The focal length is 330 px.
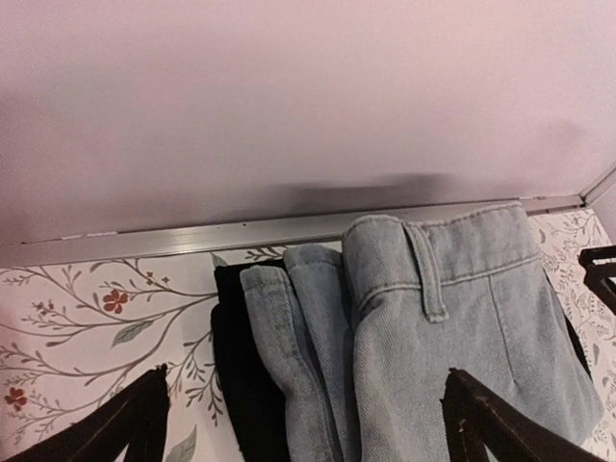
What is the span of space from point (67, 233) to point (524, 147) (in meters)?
0.397

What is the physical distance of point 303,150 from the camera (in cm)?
19.5

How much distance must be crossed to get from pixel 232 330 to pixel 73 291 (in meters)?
0.108

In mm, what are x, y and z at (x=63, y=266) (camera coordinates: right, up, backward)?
(-160, -26, -176)

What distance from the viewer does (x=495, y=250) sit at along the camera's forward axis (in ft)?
0.592

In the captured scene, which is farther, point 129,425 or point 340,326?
point 340,326

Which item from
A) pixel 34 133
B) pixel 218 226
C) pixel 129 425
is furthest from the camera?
pixel 218 226

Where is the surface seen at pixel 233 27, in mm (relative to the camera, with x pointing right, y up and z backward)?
(-30, 82, -117)

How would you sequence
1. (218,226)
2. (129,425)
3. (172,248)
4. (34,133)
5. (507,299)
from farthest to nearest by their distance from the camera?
(218,226) → (172,248) → (507,299) → (34,133) → (129,425)

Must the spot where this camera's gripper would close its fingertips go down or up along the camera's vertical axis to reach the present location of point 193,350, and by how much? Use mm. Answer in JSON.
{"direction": "down", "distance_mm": 21}

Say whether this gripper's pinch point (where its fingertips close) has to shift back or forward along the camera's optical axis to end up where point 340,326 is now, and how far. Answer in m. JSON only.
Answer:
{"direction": "forward", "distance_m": 0.067}

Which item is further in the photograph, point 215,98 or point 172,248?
point 172,248

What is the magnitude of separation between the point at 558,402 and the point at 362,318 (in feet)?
0.476

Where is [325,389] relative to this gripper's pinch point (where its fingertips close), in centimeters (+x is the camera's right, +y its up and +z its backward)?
(1.0, -2.7, -5.3)

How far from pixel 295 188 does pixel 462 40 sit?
14.5 centimetres

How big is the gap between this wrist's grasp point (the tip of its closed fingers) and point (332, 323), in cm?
6.9

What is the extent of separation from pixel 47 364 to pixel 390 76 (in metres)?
0.258

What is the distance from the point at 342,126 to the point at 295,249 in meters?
0.077

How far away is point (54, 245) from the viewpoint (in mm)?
180

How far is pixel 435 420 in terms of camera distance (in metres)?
0.130

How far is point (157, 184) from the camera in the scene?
7.10 inches

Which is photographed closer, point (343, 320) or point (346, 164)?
point (343, 320)

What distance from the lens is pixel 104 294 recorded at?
0.577ft

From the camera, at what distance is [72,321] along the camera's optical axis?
0.160 metres

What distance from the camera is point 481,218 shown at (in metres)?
0.187

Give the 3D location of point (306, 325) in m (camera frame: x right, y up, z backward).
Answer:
(0.001, -0.051, -0.163)

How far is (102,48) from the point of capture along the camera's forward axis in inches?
4.04
